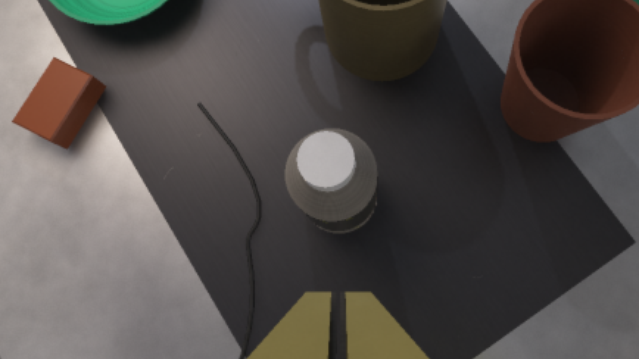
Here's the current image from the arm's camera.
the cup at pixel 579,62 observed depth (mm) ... 380
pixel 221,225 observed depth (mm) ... 410
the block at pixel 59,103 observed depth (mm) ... 415
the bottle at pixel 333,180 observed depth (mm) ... 292
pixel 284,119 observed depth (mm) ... 421
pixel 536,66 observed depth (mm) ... 404
